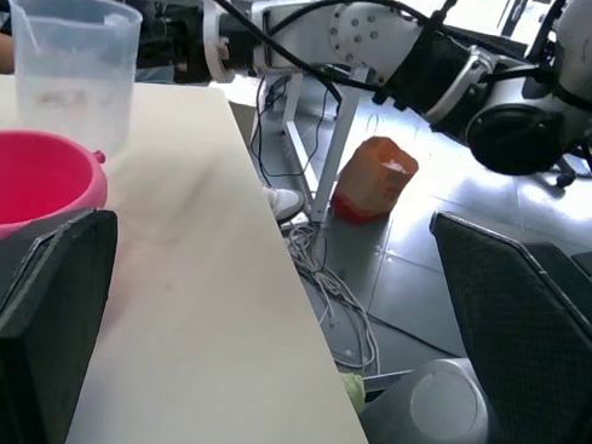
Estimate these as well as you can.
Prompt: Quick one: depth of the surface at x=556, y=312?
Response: 67 millimetres

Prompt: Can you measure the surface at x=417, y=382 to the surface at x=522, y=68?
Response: 247 millimetres

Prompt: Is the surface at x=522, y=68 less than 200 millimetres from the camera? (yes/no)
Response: No

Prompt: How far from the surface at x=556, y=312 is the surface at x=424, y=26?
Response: 332 millimetres

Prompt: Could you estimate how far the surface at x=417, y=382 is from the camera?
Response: 377 millimetres

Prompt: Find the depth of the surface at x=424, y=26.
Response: 353 millimetres

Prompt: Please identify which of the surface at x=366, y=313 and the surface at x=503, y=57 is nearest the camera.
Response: The surface at x=503, y=57

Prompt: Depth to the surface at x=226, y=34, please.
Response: 372 millimetres

